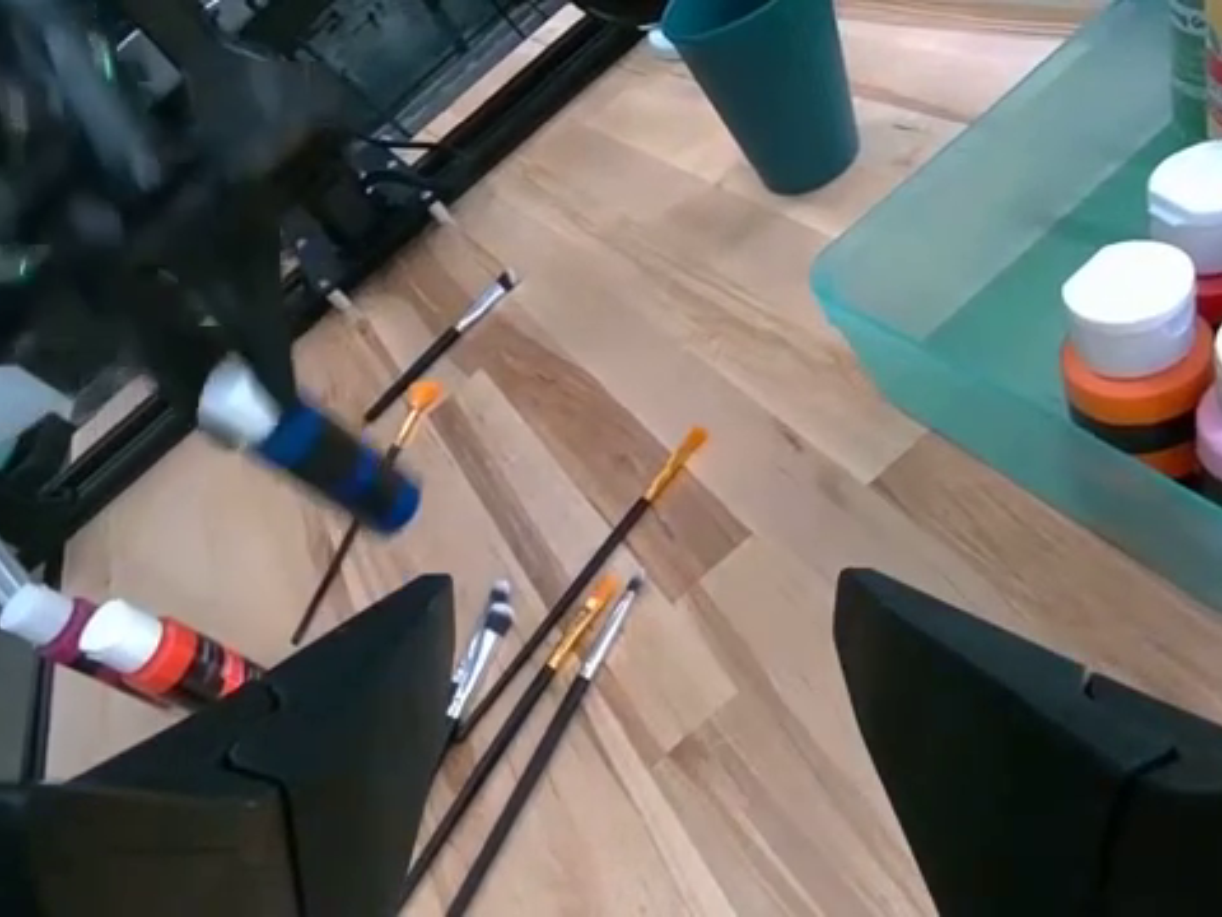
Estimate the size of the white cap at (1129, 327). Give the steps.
True size ≈ 3.2 cm
Opposite edges: (1129, 243), (1129, 375)
Size in the image = 375 − 243 = 132 px
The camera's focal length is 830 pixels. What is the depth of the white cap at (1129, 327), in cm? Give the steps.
Distance from the camera = focal length × true size ÷ size in the image = 830 × 3.2 ÷ 132 = 20.1 cm
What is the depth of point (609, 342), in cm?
45.7
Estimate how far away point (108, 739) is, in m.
0.482
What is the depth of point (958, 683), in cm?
7.7
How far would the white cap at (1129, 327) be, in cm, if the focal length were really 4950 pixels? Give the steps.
Distance from the camera = focal length × true size ÷ size in the image = 4950 × 3.2 ÷ 132 = 120.0 cm
